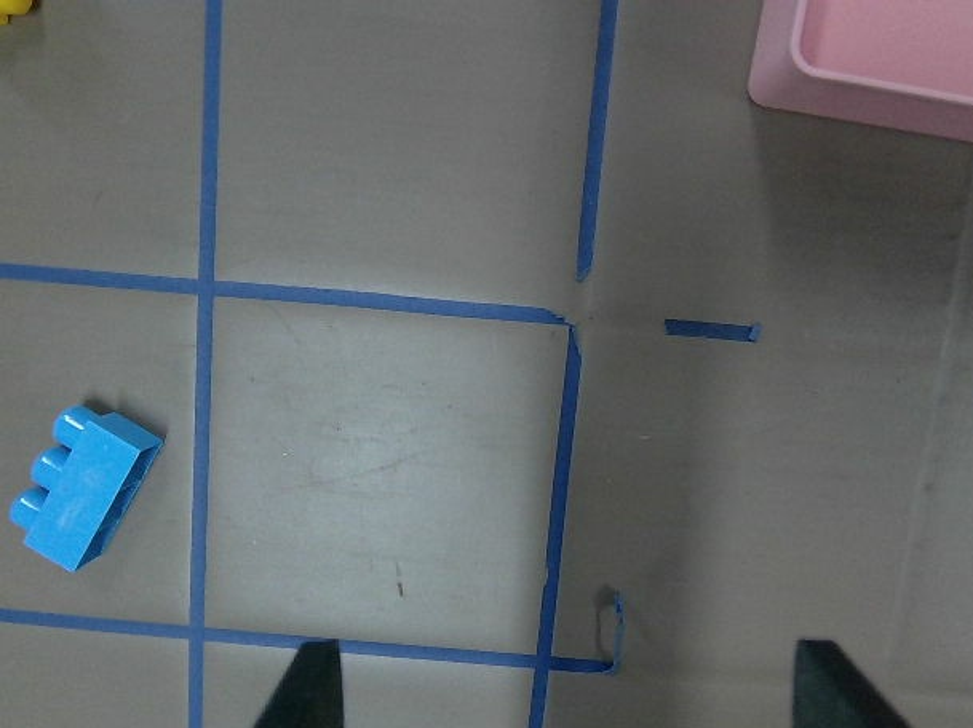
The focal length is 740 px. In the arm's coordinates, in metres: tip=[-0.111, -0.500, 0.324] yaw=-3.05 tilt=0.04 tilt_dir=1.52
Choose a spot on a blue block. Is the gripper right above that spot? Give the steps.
Blue block: pixel (85, 486)
Spot straight below the gripper: (537, 400)
Gap right in the image ≈ -0.288 m
Gap up in the image ≈ -0.049 m
Image right, in the arm's axes = (cos(yaw), sin(yaw)) = (cos(-3.05), sin(-3.05)) = (-0.996, -0.091)
Image up, in the arm's axes = (-sin(yaw), cos(yaw)) = (0.091, -0.996)
Move = gap right × image right + gap up × image up = -0.288 × (-0.996, -0.091) + (-0.049) × (0.091, -0.996) = (0.282, 0.075) m
Goal = tip + move = (-0.111, -0.500) + (0.282, 0.075) = (0.171, -0.425) m
Length of the move = √(0.282² + 0.075²) = 0.292 m
Lined up (within 0.02 m)? 0.292 ≥ 0.02, so no
